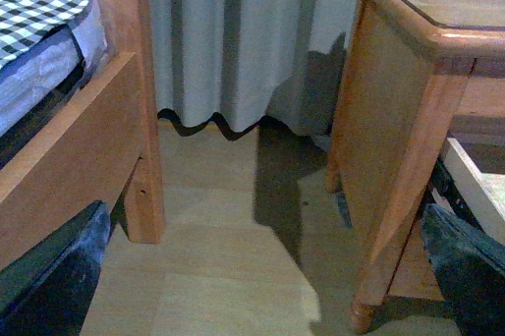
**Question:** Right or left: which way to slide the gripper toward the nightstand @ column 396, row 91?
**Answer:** Right

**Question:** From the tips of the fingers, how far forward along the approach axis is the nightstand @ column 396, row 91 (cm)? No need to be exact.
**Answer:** Roughly 35 cm

